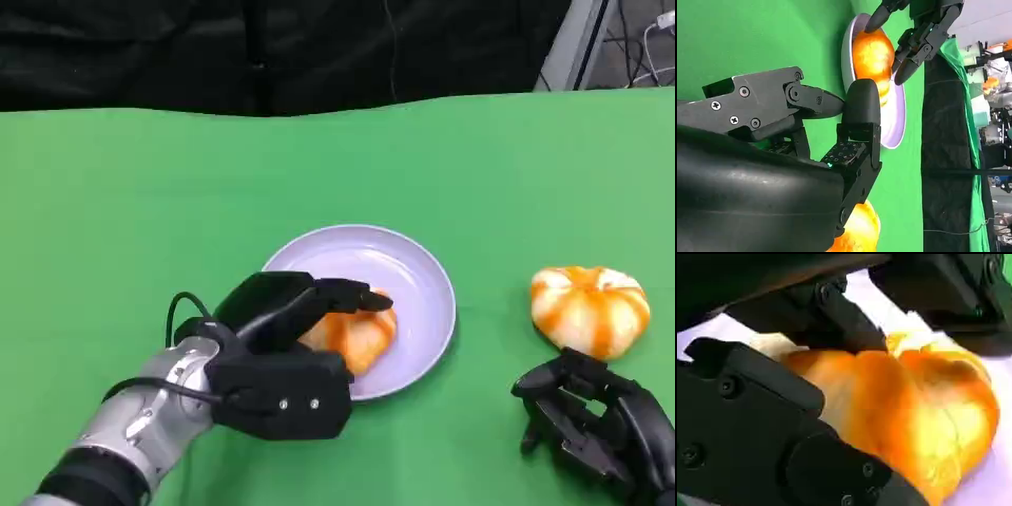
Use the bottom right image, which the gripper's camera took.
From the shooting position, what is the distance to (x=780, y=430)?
0.099 m

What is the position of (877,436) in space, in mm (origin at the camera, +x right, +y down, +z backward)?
(10, 17, -142)

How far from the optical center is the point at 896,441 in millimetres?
142

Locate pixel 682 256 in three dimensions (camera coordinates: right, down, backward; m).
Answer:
(-0.020, -0.015, -0.063)

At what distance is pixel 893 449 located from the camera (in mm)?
141

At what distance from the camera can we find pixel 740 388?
9.4cm

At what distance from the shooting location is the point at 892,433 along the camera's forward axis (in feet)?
0.466

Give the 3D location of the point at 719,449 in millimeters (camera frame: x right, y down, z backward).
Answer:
(-22, 12, -91)

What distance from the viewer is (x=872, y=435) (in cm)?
14.2

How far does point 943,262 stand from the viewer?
0.390 feet

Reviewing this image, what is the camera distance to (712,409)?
0.089 m

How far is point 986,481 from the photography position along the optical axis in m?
0.191
